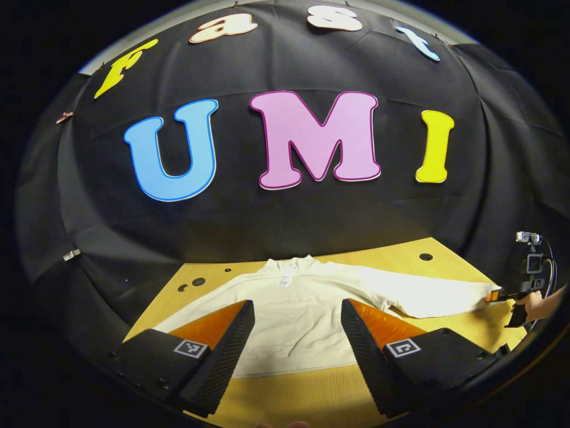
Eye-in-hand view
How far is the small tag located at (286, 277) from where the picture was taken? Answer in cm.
Depth: 59.8 centimetres.
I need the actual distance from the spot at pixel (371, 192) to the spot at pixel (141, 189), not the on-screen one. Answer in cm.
My estimate is 76.3 centimetres.
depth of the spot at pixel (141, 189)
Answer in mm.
Roughly 513 millimetres from the viewpoint.
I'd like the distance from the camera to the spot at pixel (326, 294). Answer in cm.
Depth: 49.2 centimetres.
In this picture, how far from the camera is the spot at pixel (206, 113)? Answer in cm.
The camera is 42.1 centimetres from the spot at pixel (206, 113).
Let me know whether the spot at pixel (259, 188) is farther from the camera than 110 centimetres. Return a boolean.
False
